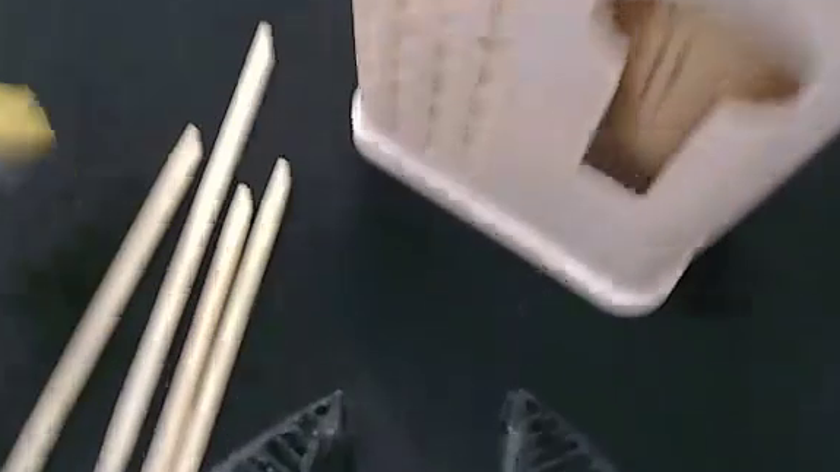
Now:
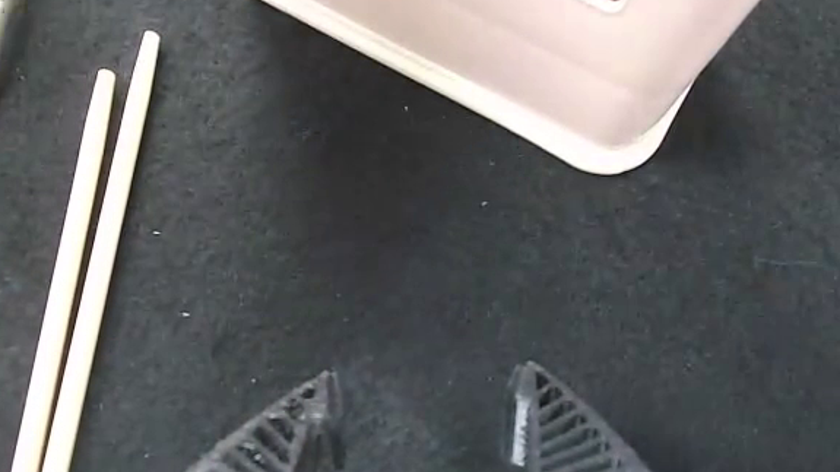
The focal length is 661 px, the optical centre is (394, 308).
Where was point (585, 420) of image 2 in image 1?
on the gripper
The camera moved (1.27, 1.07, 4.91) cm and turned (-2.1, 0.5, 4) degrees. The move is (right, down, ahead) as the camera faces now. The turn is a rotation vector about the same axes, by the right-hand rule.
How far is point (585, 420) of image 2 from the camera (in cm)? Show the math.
In image 1: it moves with the camera, so can't triangulate
Estimated depth ~ 11.2 cm
